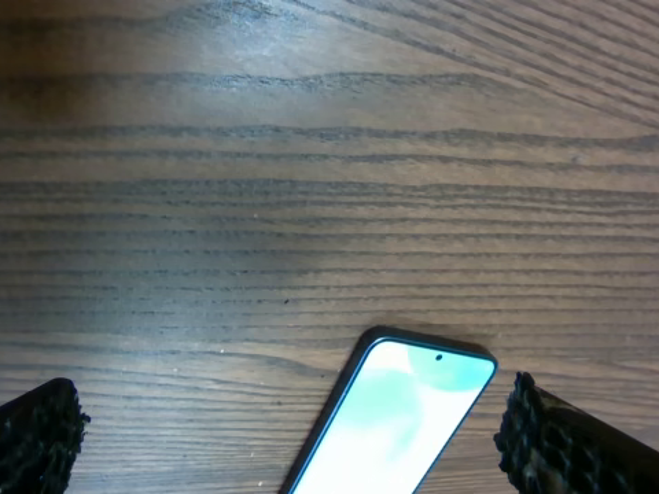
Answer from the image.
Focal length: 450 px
Query: What's the along-axis gap between the gripper tips and the phone located at (415, 378), in cm? Roughly is fine.
Result: 9 cm
Query: How much do the fingers need to go left or right to get in line with the phone located at (415, 378), in cm? Roughly is fine.
Result: Right 5 cm
